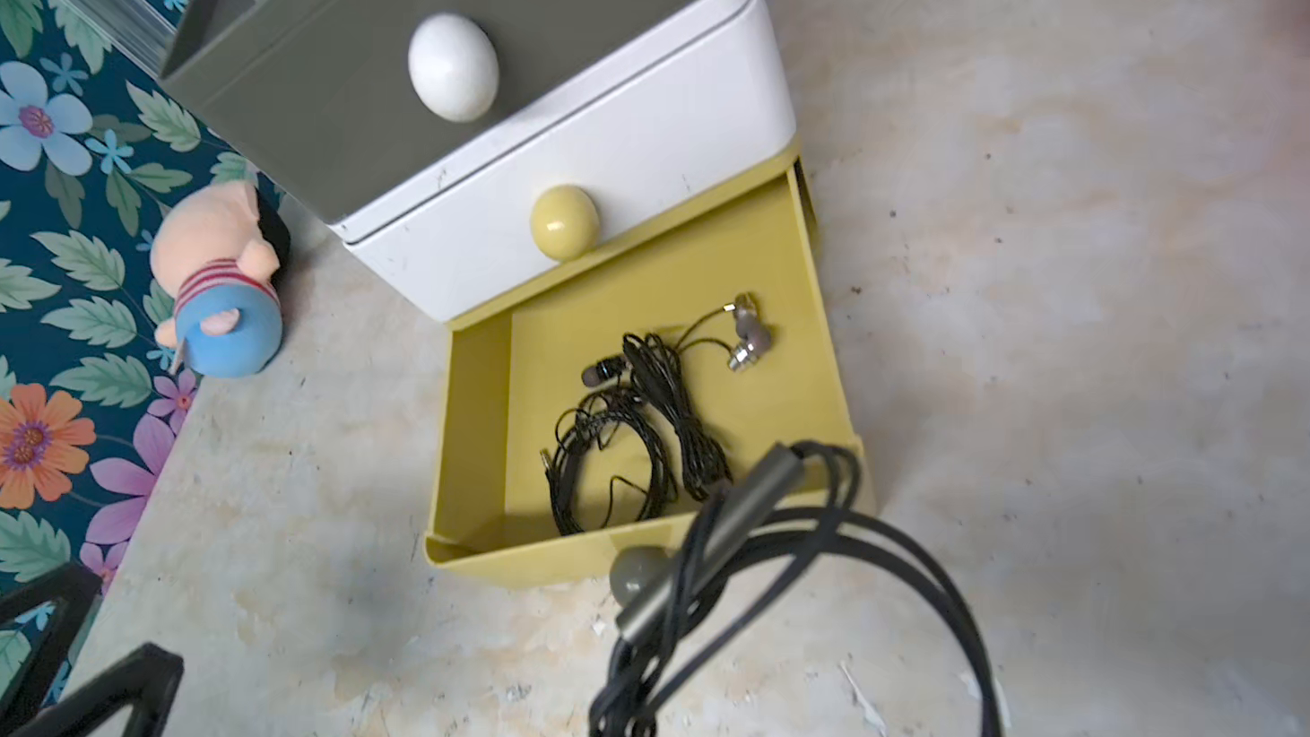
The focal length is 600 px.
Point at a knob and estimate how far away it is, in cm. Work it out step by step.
Position in the image: (451, 56)
Edges: (409, 68), (498, 68)
Size in pixels = 498 - 409 = 89 px
Physical size ~ 2.8 cm
Depth = focal length * physical size / size in pixels = 600 * 2.8 / 89 = 18.9 cm
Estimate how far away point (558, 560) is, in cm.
27.6
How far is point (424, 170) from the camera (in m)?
0.244
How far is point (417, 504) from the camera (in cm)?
38.4
